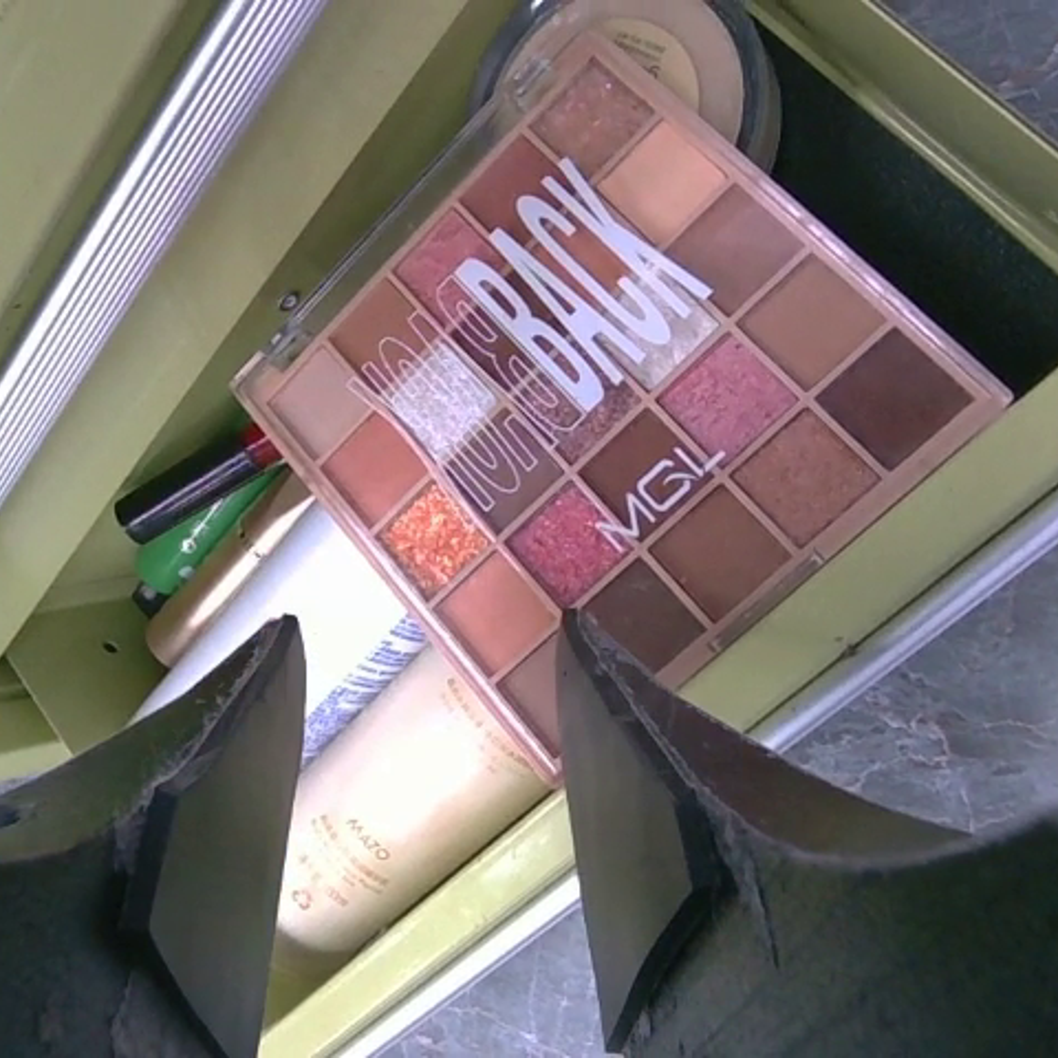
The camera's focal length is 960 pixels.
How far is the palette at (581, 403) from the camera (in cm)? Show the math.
Physical size: about 10.2 cm
Edge pixels: (384, 573), (805, 211)
Apparent size = sqrt((805 - 384)^2 + (573 - 211)^2) = 555 px
Distance from the camera = focal length * physical size / apparent size = 960 * 10.2 / 555 = 17.6 cm
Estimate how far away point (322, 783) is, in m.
0.222
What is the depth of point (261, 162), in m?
0.160
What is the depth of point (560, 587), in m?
0.177
